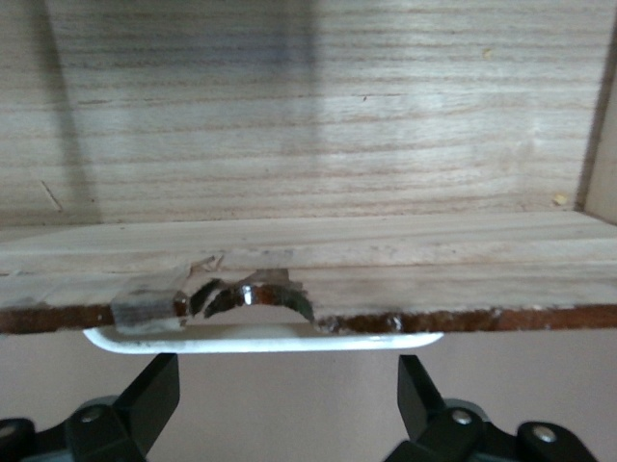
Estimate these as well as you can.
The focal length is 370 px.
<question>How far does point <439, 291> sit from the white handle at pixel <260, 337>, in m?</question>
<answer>Just about 0.066 meters.</answer>
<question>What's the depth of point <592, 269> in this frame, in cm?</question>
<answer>It's roughly 13.6 centimeters from the lens.</answer>
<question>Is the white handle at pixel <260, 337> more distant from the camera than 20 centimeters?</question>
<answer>No.</answer>
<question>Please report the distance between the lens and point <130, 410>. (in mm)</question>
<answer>Depth: 114 millimeters.</answer>
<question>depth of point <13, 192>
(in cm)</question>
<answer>Approximately 17.6 centimeters.</answer>
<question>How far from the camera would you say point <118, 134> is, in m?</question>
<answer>It's about 0.169 meters away.</answer>
